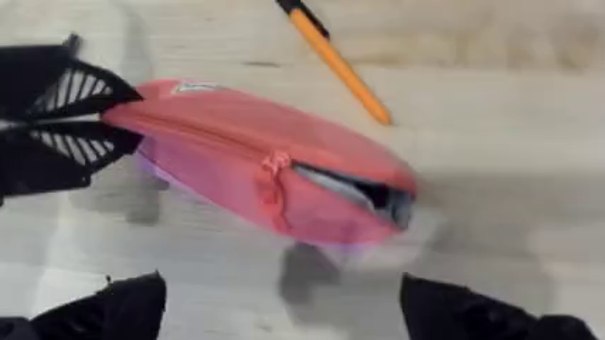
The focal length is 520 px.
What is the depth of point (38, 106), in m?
0.315
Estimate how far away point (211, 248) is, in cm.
42.5
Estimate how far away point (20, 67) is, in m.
0.305
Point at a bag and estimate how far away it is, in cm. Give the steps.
Location: (230, 150)
Edges: (115, 108), (411, 217)
Span in the image = √((411 − 115)² + (217 − 108)²) = 315 px
True span ≈ 21.3 cm
Depth = focal length × true span / span in the image = 520 × 21.3 / 315 = 35.2 cm
